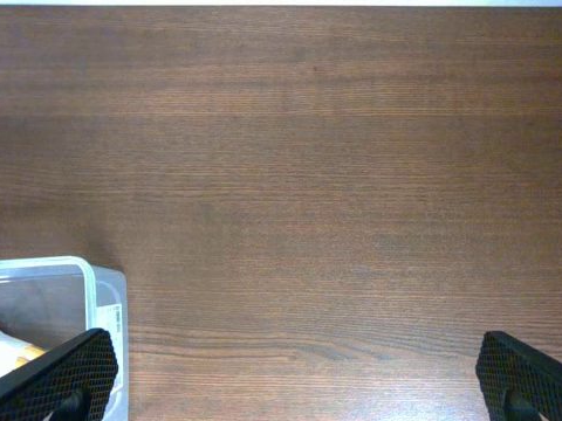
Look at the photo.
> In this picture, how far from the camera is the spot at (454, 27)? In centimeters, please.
47.1 cm
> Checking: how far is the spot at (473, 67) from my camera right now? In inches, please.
18.1 in
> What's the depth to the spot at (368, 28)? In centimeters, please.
47.3 cm
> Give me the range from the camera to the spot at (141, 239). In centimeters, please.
43.1 cm
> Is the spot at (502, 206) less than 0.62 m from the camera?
Yep
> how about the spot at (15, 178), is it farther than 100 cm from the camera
Nope
